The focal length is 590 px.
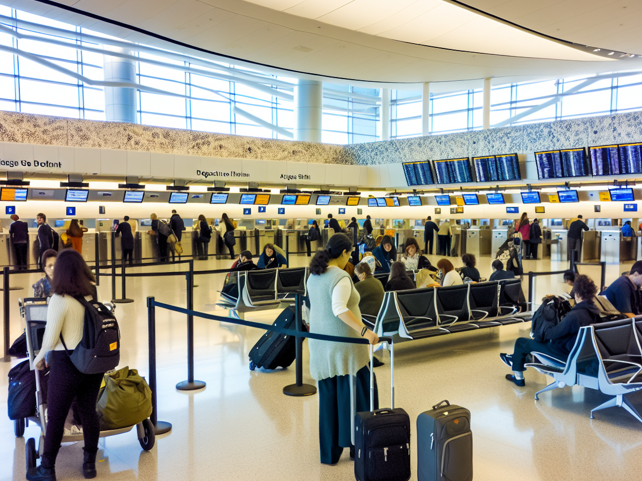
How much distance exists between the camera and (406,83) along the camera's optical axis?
77.3ft

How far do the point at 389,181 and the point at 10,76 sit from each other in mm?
15486

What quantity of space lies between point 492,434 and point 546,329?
48.8 inches

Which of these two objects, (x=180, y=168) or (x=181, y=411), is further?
(x=180, y=168)

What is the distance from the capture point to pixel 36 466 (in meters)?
3.64

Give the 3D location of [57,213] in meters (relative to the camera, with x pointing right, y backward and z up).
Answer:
(-7.66, -17.99, 0.80)

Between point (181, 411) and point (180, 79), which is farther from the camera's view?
point (180, 79)

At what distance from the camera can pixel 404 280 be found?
7.07m

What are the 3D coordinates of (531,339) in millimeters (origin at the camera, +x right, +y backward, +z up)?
(1870, -5124, -880)

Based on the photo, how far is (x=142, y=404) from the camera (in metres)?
3.82

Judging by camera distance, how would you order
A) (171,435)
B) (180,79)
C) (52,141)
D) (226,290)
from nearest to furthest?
(171,435) < (226,290) < (52,141) < (180,79)

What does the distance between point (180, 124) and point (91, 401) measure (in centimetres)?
2662

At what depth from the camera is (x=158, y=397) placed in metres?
5.11

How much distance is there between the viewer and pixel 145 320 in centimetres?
865

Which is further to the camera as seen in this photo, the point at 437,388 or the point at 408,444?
the point at 437,388

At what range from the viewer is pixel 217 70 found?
2819cm

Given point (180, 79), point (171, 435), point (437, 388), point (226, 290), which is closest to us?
point (171, 435)

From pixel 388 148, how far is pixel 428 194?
2287 millimetres

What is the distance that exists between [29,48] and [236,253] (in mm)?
12828

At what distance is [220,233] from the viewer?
2093 cm

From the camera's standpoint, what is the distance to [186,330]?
8106mm

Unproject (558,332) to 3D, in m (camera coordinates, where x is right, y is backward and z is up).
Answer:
(1.95, -4.74, -0.76)

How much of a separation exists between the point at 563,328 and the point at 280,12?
12509 mm
